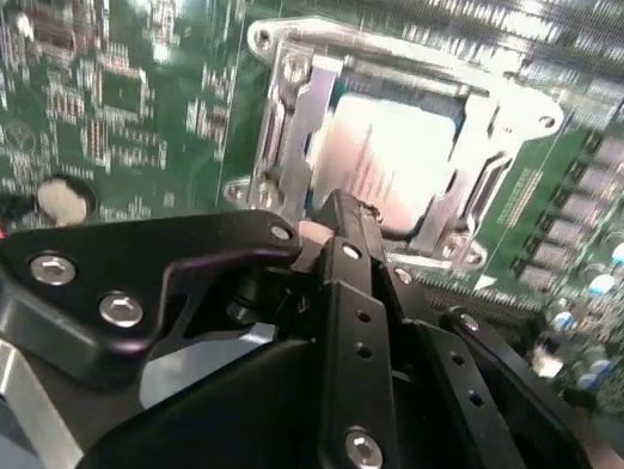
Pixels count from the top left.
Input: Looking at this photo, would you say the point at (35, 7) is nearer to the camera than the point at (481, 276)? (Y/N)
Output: Y.
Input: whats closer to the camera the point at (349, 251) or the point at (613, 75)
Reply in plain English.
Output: The nearer one is the point at (349, 251).
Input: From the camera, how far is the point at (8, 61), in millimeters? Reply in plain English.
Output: Somewhere near 166 millimeters.
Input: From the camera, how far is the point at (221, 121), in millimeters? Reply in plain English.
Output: I'd estimate 168 millimeters.
